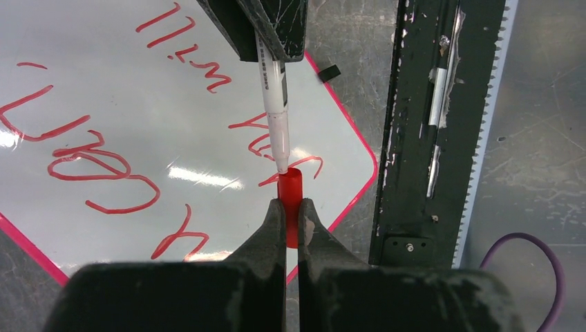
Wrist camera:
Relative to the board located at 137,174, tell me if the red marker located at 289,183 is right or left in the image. right
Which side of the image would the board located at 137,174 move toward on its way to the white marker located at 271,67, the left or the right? right
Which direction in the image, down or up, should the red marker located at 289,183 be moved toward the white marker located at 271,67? up
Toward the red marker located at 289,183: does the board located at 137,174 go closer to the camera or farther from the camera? closer
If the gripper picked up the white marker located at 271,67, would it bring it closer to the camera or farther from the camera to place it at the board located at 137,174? farther
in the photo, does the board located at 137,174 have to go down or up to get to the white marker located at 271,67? up
